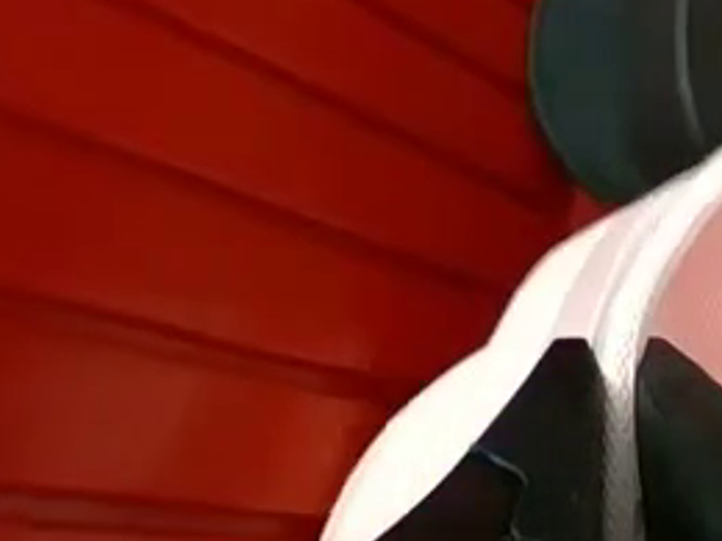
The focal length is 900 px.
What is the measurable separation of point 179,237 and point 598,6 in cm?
13.5

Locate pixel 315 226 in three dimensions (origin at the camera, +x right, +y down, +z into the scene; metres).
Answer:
(-0.010, -0.011, 0.215)

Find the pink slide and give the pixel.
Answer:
(620,442)

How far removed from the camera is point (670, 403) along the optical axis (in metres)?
0.081

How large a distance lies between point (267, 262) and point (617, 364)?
0.124m

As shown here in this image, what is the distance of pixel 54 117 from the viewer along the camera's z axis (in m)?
0.181

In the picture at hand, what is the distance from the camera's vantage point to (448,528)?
6.2cm

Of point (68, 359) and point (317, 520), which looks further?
point (317, 520)

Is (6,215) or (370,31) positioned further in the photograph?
(370,31)

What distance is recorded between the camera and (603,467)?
2.89 inches

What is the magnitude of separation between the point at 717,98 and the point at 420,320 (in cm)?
9.2

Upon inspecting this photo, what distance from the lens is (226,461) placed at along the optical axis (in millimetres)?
193

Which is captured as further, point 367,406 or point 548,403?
point 367,406

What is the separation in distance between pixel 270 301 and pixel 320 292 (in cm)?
1.4

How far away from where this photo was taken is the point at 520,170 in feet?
0.858

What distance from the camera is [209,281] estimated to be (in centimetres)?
19.6

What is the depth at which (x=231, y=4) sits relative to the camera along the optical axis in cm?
20.9

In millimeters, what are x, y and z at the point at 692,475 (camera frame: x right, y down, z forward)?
(27, 17, 71)
